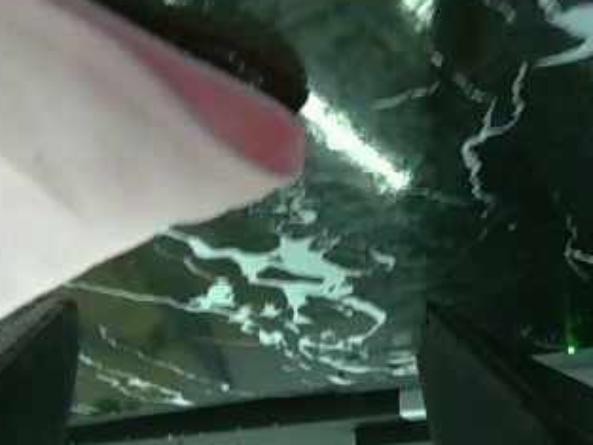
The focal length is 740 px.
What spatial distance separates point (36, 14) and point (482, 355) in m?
0.087

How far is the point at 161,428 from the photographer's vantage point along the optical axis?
393 mm

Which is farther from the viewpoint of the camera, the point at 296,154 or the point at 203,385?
the point at 203,385

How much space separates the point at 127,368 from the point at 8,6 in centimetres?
19.8

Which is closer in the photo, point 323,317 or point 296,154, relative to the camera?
point 296,154

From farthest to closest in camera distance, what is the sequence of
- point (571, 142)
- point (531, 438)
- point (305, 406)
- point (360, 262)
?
point (305, 406) > point (360, 262) > point (571, 142) > point (531, 438)

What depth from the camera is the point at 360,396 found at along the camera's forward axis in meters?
0.302

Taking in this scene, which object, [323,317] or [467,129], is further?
[323,317]

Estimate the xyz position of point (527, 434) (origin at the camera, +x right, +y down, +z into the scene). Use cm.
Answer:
(2.9, 2.7, 9.5)

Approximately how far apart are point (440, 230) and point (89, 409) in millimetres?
249

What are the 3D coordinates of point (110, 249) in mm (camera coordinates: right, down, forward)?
(-46, 7, 182)

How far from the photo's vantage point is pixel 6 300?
0.221 metres

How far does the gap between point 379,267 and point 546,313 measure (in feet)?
0.177

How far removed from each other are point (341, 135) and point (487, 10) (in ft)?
0.126

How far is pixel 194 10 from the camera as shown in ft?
0.367

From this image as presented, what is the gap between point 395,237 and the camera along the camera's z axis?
0.174m

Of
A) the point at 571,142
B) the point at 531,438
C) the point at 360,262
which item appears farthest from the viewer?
the point at 360,262

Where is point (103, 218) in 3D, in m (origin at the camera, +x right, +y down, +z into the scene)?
(-0.045, -0.001, 0.169)

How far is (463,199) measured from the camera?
157mm

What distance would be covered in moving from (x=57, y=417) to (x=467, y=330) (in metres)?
0.076

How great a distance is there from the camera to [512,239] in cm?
17.2

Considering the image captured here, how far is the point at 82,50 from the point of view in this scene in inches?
4.72

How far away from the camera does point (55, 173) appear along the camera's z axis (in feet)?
0.505
